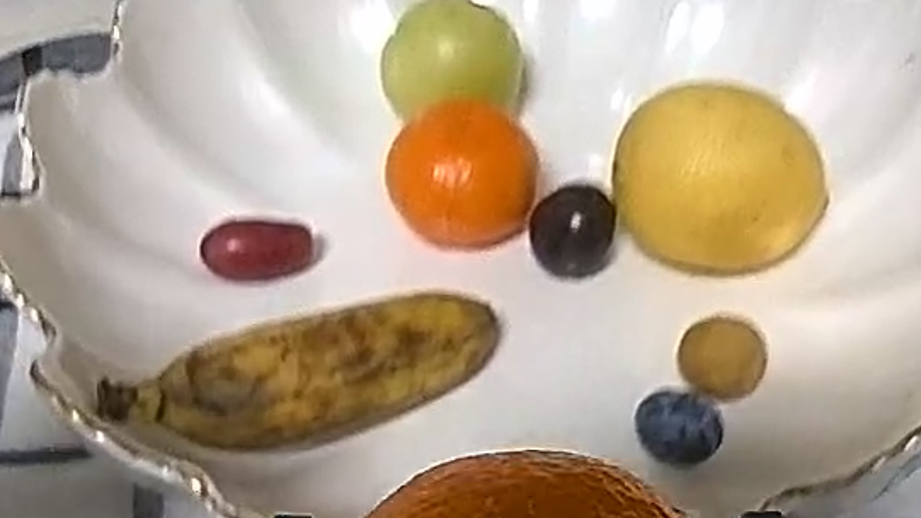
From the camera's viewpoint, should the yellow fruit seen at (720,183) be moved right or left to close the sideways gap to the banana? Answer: left
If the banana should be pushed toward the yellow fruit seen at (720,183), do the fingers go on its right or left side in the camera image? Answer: left
